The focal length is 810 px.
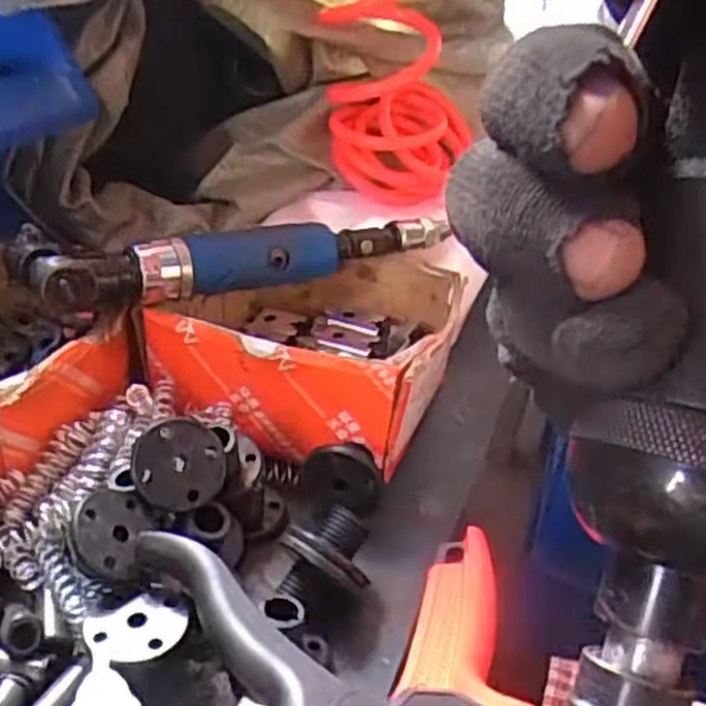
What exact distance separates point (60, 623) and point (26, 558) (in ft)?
0.126

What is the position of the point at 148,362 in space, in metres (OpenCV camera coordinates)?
(-0.118, 0.006, 0.462)

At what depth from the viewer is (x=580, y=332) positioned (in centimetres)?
12.2

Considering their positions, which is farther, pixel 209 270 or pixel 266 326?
pixel 266 326

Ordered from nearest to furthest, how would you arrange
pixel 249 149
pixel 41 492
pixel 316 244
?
pixel 41 492 < pixel 316 244 < pixel 249 149

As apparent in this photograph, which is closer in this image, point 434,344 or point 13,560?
point 13,560

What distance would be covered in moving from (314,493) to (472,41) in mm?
377

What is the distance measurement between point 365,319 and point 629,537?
1.347 feet

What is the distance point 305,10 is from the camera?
1.837 feet

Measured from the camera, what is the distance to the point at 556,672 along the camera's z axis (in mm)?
463

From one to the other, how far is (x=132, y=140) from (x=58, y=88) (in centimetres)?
17.9

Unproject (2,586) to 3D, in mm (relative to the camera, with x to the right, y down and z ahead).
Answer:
(-152, 102, 344)

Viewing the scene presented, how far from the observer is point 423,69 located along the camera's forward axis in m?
0.579

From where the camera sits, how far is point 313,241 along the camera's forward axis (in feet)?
1.624

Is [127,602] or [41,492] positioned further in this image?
[41,492]

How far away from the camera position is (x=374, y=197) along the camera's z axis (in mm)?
595

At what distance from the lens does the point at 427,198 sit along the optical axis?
60.0 cm

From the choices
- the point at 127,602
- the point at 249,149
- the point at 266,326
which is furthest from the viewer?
the point at 249,149

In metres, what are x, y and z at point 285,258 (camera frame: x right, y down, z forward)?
(-0.040, -0.055, 0.471)

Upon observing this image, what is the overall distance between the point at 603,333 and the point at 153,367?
0.375m

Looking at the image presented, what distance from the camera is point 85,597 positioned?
338mm

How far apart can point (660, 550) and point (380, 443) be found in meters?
0.296

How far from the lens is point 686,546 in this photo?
0.433 feet
